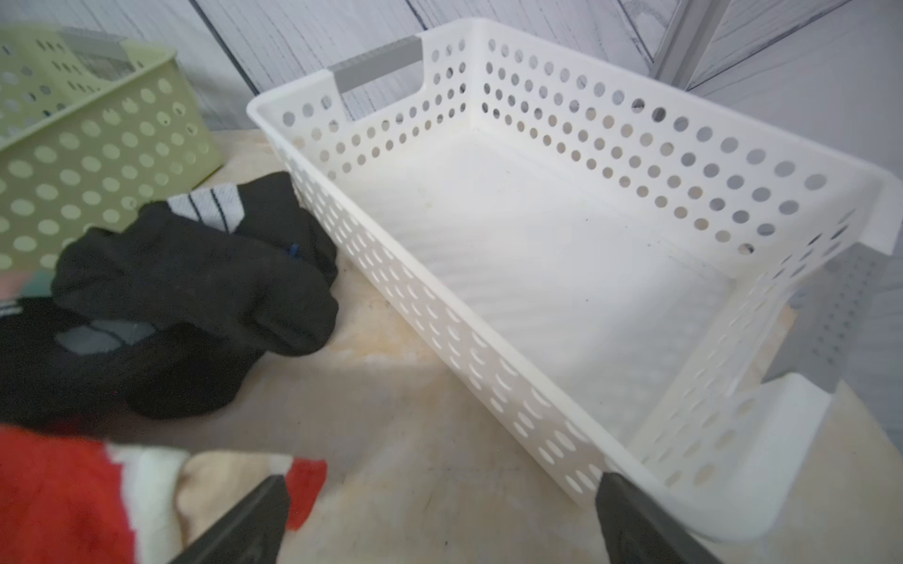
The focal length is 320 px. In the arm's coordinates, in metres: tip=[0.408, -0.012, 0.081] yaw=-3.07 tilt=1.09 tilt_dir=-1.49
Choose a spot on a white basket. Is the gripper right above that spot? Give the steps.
White basket: at (594, 277)
Going straight down, the gripper lands at: (450, 504)
Error right in the image ≈ 0.101 m
Error up in the image ≈ 0.126 m
Image right, in the arm's axes = (cos(yaw), sin(yaw)) = (cos(-3.07), sin(-3.07)) = (-0.997, -0.072)
Image up, in the arm's axes = (-sin(yaw), cos(yaw)) = (0.072, -0.997)
Move = error right × image right + error up × image up = 0.101 × (-0.997, -0.072) + 0.126 × (0.072, -0.997) = (-0.092, -0.133) m
Target = tip + move = (0.408, -0.012) + (-0.092, -0.133) = (0.316, -0.145) m
Length of the move = √((-0.092)² + (-0.133)²) = 0.162 m
Lined up (within 0.02 m)? 0.162 ≥ 0.02, so no
